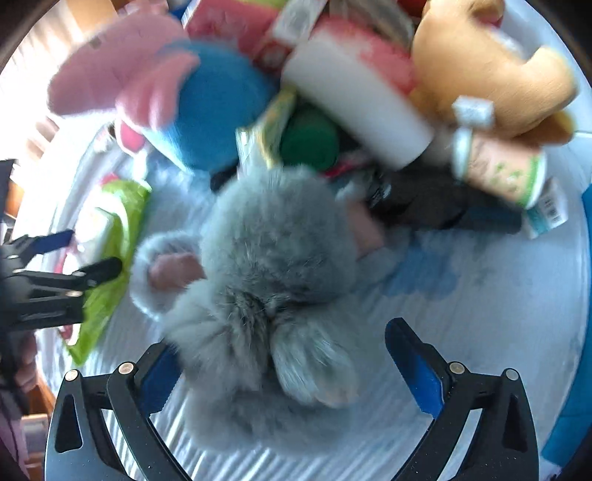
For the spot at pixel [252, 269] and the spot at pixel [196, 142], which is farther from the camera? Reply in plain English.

My answer is the spot at pixel [196, 142].

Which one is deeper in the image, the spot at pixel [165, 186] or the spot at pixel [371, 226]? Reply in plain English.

The spot at pixel [165, 186] is deeper.

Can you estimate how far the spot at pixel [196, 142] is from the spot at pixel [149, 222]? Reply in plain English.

Straight line: 8.1 centimeters.

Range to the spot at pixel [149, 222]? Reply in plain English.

Roughly 16.2 centimeters from the viewpoint.

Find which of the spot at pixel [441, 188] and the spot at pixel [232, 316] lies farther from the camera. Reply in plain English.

The spot at pixel [441, 188], I'd say.

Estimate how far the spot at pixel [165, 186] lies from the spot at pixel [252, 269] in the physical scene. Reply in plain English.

~14.1 centimeters

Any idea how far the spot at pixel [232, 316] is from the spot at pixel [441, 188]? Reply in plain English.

Estimated: 14.6 centimeters.

